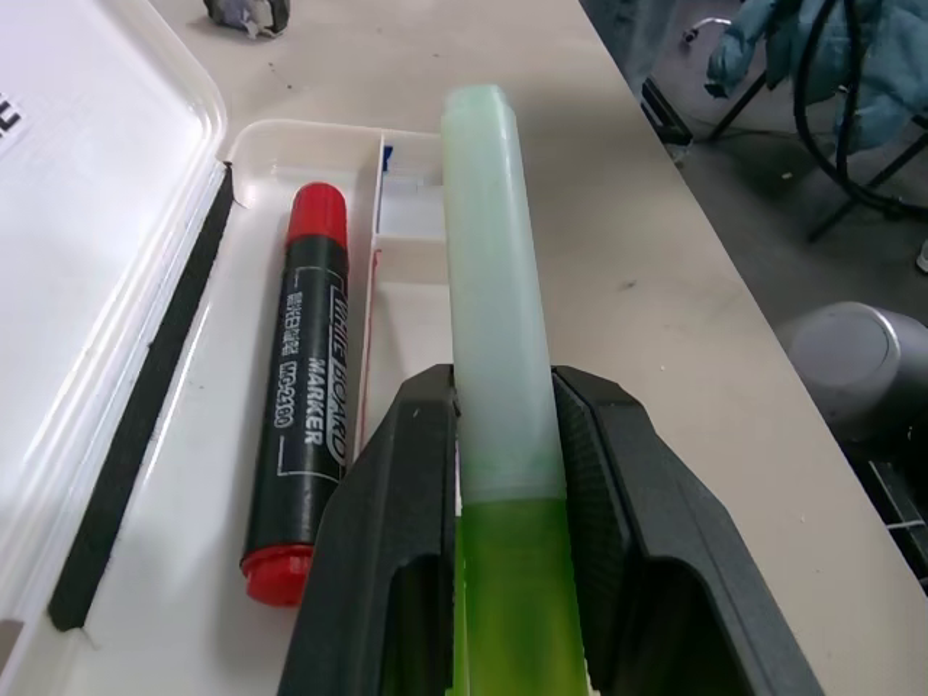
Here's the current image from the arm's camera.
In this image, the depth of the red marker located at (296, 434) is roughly 12 cm.
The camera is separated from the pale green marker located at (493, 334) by 9 cm.
